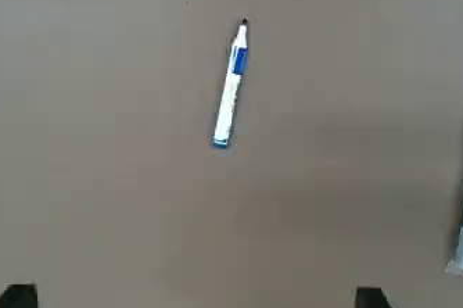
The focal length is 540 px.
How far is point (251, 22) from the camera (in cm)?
56.4
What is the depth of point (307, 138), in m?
0.578
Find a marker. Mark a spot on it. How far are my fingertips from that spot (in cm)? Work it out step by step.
Where the fingertips would meet: pixel (199, 294), depth: about 15.6 cm
Marker: pixel (240, 46), depth: about 55.6 cm
Ahead = object depth - fingertip depth = 55.6 - 15.6 = 40.0 cm
Right of the fingertips: about 2.1 cm
Down from the fingertips: about -12.6 cm
Distance = sqrt(ahead^2 + right^2 + down^2) = sqrt(40.0^2 + 2.1^2 + (-12.6)^2) = 42.0 cm
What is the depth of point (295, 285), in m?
0.595
